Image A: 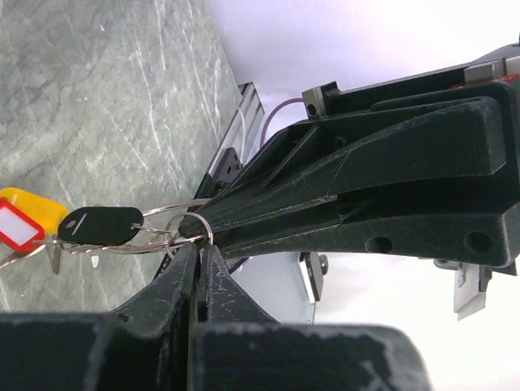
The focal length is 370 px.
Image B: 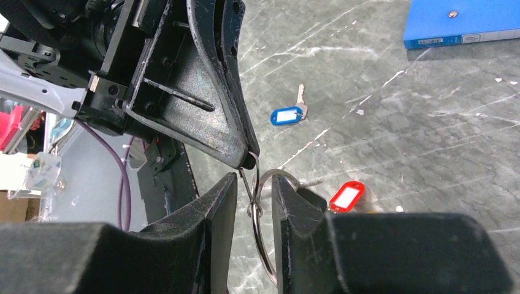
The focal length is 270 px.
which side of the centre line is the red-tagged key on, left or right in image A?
Left.
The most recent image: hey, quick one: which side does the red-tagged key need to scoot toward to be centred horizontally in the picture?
Left.
